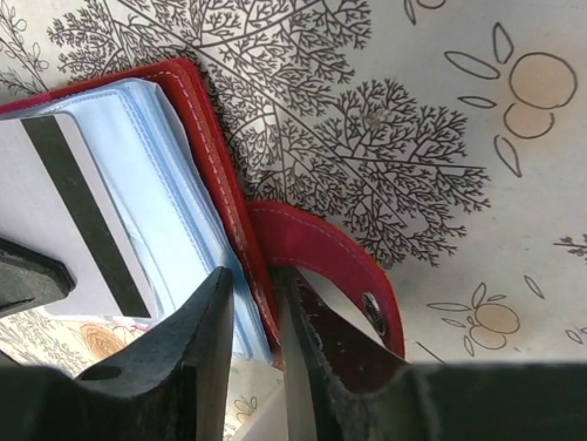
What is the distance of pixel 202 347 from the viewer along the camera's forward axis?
0.278 ft

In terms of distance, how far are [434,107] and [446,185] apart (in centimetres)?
1.8

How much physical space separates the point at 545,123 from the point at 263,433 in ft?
0.367

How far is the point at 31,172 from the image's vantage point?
158 mm

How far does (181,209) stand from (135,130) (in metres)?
0.025

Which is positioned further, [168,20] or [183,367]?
[168,20]

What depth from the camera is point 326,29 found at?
101 mm

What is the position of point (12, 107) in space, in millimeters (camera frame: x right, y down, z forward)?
(-94, -38, 161)

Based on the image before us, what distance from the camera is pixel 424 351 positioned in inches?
5.68

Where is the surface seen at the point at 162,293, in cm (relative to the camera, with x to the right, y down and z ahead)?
(-4.5, 2.5, 17.2)

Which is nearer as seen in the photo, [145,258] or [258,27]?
[258,27]

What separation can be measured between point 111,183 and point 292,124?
63 mm

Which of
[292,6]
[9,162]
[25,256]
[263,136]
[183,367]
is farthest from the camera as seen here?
[25,256]

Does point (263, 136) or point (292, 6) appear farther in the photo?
point (263, 136)

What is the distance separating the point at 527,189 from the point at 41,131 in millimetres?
132

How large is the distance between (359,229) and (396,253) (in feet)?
0.036

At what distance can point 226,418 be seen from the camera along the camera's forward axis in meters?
0.229

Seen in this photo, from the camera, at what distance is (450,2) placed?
3.48 inches

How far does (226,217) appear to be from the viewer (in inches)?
5.49

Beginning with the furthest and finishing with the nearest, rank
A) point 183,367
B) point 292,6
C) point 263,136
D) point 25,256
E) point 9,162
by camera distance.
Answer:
point 25,256
point 9,162
point 263,136
point 292,6
point 183,367

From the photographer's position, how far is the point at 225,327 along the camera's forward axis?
0.399 feet

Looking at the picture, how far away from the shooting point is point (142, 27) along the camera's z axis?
0.121m

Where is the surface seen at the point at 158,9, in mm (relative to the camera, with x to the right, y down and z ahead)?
(-32, -49, 116)
